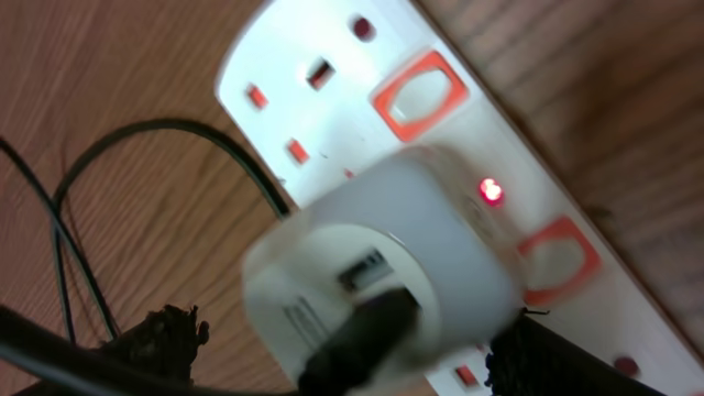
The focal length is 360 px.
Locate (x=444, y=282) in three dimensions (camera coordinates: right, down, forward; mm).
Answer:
(18, 16, 67)

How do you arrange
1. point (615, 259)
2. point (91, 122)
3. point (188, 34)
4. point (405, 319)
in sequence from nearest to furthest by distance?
point (405, 319) < point (615, 259) < point (188, 34) < point (91, 122)

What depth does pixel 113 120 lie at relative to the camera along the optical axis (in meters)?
0.191

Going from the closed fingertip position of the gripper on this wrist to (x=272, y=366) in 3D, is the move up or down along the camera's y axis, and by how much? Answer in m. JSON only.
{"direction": "down", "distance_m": 0.056}

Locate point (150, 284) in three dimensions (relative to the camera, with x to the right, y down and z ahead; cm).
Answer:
(-12.2, 5.4, 21.7)

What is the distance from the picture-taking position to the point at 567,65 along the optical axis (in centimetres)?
9.8

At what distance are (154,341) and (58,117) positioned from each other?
20.8 centimetres

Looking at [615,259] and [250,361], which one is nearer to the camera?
[615,259]

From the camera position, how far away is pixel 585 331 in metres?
0.091

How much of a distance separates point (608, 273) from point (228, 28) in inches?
6.08

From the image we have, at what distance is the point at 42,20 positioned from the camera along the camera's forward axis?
0.636 feet

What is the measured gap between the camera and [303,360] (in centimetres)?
8.9

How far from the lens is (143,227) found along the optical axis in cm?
20.5

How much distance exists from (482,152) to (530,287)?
38 mm

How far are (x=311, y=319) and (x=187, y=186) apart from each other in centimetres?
12.5

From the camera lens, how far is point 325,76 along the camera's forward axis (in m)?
0.103

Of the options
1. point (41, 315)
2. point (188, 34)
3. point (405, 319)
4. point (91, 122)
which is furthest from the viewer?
point (41, 315)

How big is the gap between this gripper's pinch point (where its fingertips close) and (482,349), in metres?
0.042

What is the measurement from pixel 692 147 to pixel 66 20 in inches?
10.51

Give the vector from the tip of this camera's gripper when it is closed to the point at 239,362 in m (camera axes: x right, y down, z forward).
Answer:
(-0.062, 0.059, 0.106)

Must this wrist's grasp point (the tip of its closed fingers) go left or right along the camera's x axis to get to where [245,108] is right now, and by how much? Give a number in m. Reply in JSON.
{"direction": "left", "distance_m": 0.034}

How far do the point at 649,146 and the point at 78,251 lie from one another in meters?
0.307

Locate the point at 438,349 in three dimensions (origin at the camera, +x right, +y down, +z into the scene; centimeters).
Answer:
(1.8, 3.1, 7.3)

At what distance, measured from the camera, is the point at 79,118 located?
0.203m

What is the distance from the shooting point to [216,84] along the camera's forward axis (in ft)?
0.506

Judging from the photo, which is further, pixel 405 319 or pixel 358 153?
pixel 358 153

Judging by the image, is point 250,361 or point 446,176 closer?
point 446,176
